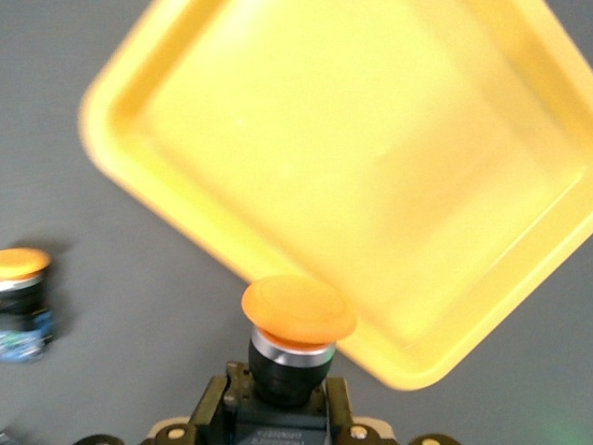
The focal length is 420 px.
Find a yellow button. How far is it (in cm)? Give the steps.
Position in the image: (301, 311)
Edge pixels: (244, 293), (354, 329)
Apparent size = √((354 − 244)² + (329 − 293)²) = 116 px
Physical size ≈ 3.8 cm
Depth = focal length × physical size ÷ apparent size = 420 × 3.8 ÷ 116 = 13.8 cm
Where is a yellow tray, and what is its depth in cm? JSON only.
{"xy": [416, 155], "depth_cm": 31.4}
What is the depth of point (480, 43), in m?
0.294
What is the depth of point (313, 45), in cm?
28.0
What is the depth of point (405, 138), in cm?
30.8
